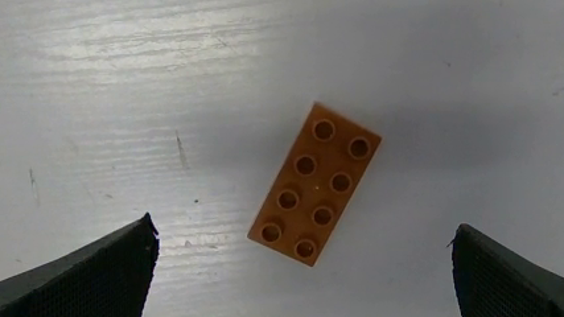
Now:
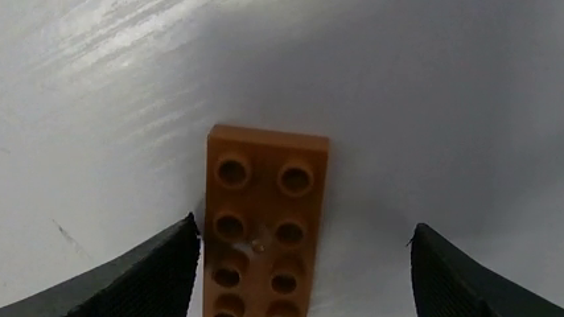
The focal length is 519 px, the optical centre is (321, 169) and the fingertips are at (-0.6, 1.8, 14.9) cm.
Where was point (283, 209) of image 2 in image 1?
[343, 164]
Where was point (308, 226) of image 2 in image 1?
[353, 184]
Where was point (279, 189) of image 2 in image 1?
[347, 150]
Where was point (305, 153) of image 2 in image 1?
[369, 136]
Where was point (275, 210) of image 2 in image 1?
[338, 163]
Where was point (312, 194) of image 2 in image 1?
[364, 162]
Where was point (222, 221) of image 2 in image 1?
[302, 160]
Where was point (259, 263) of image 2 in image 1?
[310, 198]
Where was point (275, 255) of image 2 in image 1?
[324, 195]
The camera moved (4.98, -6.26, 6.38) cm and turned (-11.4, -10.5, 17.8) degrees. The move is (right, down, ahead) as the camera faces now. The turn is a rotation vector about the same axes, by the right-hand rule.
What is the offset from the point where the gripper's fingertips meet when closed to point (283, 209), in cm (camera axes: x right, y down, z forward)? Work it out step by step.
In image 1: (343, 164)
Lens distortion: small
Without the rotation = (343, 164) rotated by (11.4, 10.5, -17.8) degrees = (421, 37)
Parallax in y = 37 - 209 = -172 px
Pixels from centre = 37 - 169 = -132 px
Depth = (focal length * move down - pixels from centre * move ahead) / parallax = (519 * (-6.26) - (-132) * 6.38) / (-172) = (-3248.94 - (-842.16)) / (-172) = -2406.78 / (-172) = 14.0 cm
Right of the camera = (x - centre x) * depth / focal length = (283 - 321) * 14.0 / 519 = -1.0 cm
Down from the camera = (y - centre y) * depth / focal length = (209 - 169) * 14.0 / 519 = 1.1 cm
Offset = (right, down, depth) - fingertips = (-1.0, 1.1, 14.0) - (-0.6, 1.8, 14.9) = (-0.4, -0.7, -0.9) cm
Between the fingers? maybe
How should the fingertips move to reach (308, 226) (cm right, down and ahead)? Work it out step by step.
In image 1: (353, 184)
Lens distortion: small
Without the rotation = (353, 184) rotated by (11.4, 10.5, -17.8) degrees = (438, 54)
Parallax in y = 54 - 226 = -172 px
Pixels from centre = 54 - 169 = -115 px
Depth = (focal length * move down - pixels from centre * move ahead) / parallax = (519 * (-6.26) - (-115) * 6.38) / (-172) = (-3248.94 - (-733.7)) / (-172) = -2515.24 / (-172) = 14.6 cm
Right of the camera = (x - centre x) * depth / focal length = (308 - 321) * 14.6 / 519 = -0.4 cm
Down from the camera = (y - centre y) * depth / focal length = (226 - 169) * 14.6 / 519 = 1.6 cm
Offset = (right, down, depth) - fingertips = (-0.4, 1.6, 14.6) - (-0.6, 1.8, 14.9) = (0.2, -0.2, -0.3) cm
Between the fingers? yes
